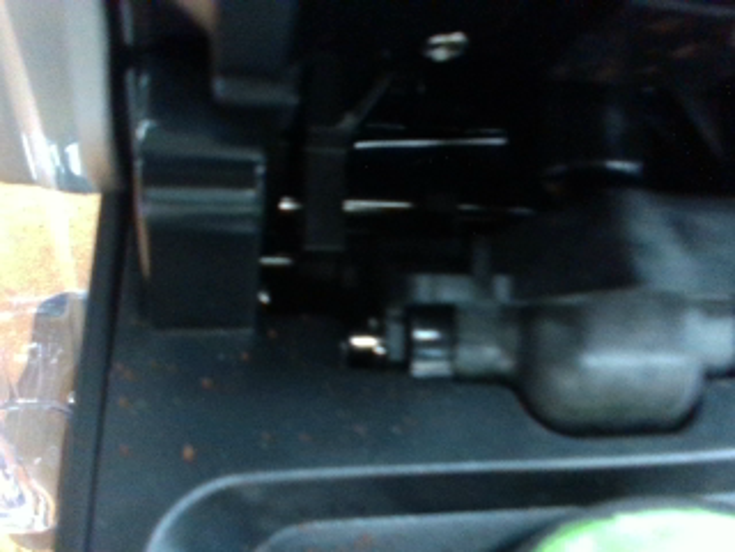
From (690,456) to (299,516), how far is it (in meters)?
0.04

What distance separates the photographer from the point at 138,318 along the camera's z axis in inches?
3.06

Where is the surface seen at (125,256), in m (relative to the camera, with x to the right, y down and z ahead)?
(-0.029, -0.002, 0.081)

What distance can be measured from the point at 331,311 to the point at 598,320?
3.3 centimetres

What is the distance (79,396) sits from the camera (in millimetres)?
72

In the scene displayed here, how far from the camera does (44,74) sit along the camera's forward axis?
123 mm

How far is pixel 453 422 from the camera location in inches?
3.06

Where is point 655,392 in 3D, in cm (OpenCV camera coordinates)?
(3.2, 1.3, 8.2)

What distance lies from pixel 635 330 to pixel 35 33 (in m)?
0.10

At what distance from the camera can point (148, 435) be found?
0.230 feet

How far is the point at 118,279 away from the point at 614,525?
60 mm

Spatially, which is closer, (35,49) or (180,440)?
(180,440)

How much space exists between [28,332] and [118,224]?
0.15m

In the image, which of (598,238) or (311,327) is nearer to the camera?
(598,238)

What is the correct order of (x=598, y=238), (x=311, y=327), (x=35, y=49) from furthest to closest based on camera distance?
(x=35, y=49)
(x=311, y=327)
(x=598, y=238)

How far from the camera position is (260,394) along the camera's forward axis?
7.5 cm

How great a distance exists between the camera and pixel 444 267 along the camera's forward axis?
0.265ft

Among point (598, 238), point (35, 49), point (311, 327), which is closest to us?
point (598, 238)

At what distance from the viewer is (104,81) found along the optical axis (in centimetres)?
6.5

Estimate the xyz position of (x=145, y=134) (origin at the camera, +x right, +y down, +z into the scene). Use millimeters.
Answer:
(-21, -13, 63)

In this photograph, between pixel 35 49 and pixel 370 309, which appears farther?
pixel 35 49

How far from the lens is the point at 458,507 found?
0.08 meters
